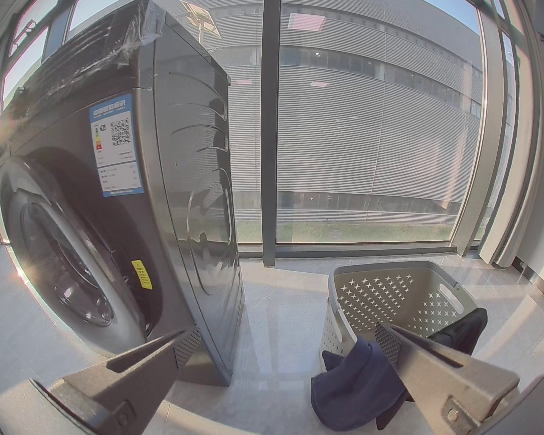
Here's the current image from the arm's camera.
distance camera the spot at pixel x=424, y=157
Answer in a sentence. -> I'd estimate 0.908m.
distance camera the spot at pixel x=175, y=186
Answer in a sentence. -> I'd estimate 0.244m.
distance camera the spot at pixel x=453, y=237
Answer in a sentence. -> I'd estimate 1.095m.
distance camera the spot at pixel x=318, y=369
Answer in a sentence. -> I'd estimate 0.482m.
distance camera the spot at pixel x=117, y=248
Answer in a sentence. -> I'd estimate 0.223m.
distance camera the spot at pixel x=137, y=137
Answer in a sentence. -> I'd estimate 0.167m.
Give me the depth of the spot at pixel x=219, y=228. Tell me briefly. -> 0.447m.
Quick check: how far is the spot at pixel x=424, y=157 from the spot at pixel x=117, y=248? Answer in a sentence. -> I'd say 1.398m.
